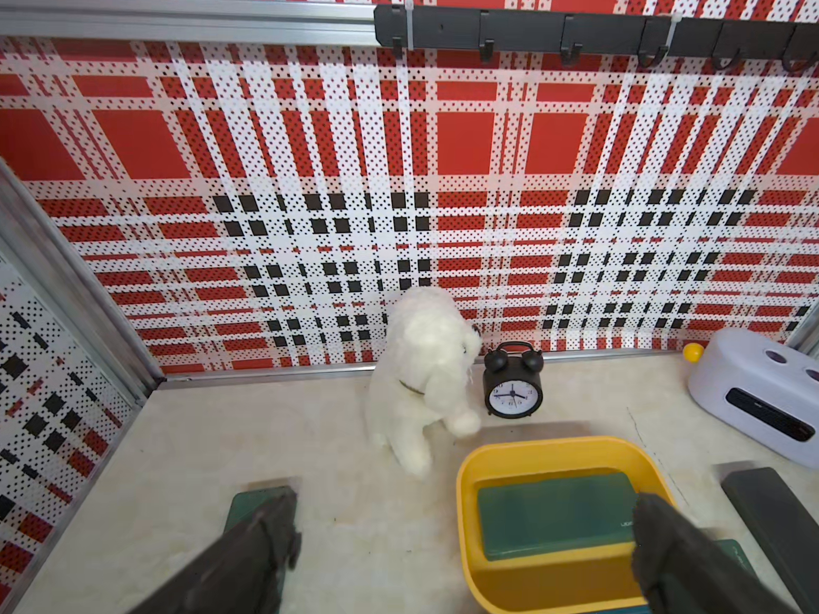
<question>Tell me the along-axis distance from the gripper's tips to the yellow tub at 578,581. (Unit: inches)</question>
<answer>6.3 in forward.</answer>
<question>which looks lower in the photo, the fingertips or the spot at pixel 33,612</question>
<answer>The spot at pixel 33,612 is lower in the photo.</answer>
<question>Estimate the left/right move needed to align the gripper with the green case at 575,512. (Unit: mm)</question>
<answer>That's 137 mm to the right.</answer>
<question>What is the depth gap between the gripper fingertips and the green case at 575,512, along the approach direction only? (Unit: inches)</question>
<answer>Looks like 8.4 in.</answer>
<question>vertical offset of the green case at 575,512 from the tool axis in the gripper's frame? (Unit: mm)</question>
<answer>Move the gripper 300 mm down.</answer>
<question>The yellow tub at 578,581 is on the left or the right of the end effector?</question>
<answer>That's right.</answer>
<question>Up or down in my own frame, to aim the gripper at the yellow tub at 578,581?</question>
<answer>It's down in the gripper's frame.</answer>
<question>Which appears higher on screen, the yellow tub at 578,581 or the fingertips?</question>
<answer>In the photo, the fingertips appear higher than the yellow tub at 578,581.</answer>
